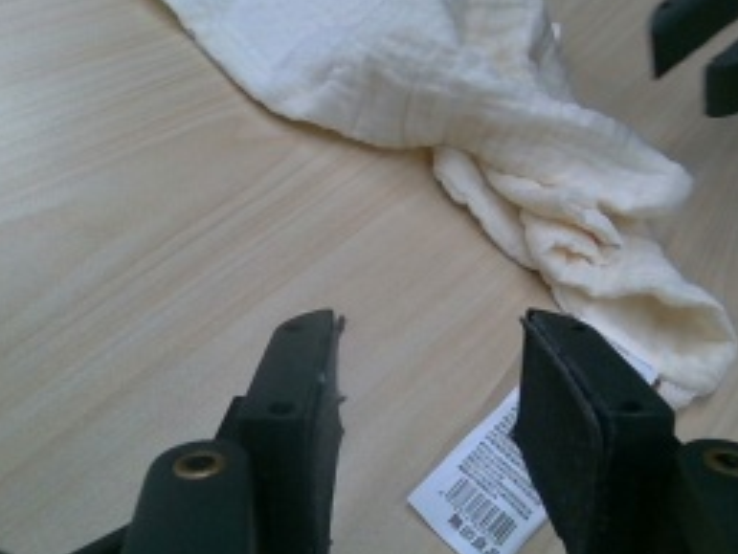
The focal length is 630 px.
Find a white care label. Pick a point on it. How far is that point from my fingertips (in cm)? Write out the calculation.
Where the fingertips would meet: at (423, 363), depth ≈ 11.4 cm
White care label: at (475, 500), depth ≈ 16.6 cm
Ahead = object depth - fingertip depth = 16.6 - 11.4 = 5.2 cm
Right of the fingertips ≈ 1.8 cm
Down from the fingertips ≈ 4.0 cm
Distance = sqrt(ahead^2 + right^2 + down^2) = sqrt(5.2^2 + 1.8^2 + 4.0^2) = 6.8 cm
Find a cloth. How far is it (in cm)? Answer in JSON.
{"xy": [409, 61], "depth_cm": 22.7}
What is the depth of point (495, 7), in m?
0.246
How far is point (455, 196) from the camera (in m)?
0.235
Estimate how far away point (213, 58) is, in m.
0.260
